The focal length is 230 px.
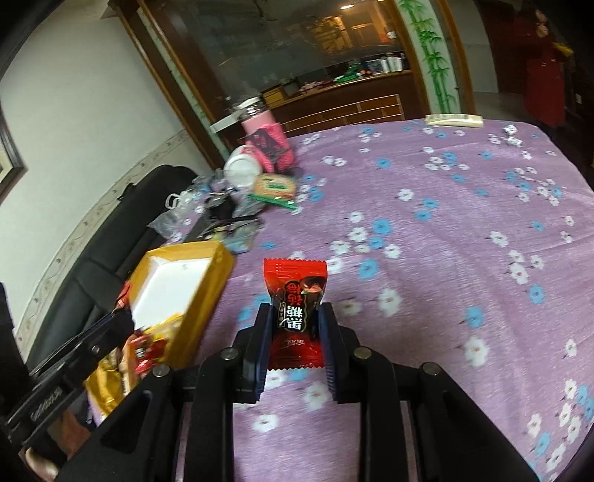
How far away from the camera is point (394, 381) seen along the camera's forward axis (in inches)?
2.37

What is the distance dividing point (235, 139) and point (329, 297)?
1.387 metres

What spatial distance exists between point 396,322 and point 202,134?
1.766m

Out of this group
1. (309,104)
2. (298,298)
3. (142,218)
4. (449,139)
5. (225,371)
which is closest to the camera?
(225,371)

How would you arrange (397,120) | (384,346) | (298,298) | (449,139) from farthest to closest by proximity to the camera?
(397,120) > (449,139) > (384,346) > (298,298)

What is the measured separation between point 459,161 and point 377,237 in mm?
225

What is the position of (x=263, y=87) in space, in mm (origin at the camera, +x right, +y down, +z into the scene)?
(-202, -1026, 1163)

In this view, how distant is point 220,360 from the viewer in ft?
0.241

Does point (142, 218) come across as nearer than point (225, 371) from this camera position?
No

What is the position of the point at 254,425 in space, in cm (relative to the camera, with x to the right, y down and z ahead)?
(-3.8, 16.1, 16.1)

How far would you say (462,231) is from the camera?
213mm

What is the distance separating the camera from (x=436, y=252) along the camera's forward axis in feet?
0.695

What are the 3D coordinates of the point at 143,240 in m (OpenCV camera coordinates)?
(-0.850, -0.055, 1.068)

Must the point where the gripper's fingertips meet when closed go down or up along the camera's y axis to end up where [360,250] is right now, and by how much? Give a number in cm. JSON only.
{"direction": "up", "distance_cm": 3.6}

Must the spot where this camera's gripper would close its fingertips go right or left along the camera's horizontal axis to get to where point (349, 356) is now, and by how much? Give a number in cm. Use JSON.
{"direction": "right", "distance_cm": 1.9}

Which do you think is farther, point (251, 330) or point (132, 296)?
point (132, 296)

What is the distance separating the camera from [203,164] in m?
1.720

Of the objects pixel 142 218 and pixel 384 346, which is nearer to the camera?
pixel 384 346

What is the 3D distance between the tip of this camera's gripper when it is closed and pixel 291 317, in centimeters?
1.4

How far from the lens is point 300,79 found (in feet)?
3.522

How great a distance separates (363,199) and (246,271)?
0.200 meters

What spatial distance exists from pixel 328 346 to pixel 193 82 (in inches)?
63.70

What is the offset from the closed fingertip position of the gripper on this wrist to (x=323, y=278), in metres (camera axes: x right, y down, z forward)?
(0.015, -0.020, 0.003)

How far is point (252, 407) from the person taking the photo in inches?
6.91

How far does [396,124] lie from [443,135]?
12.6 centimetres

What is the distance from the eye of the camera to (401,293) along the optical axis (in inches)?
7.87

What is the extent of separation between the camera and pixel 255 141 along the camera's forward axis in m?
0.420
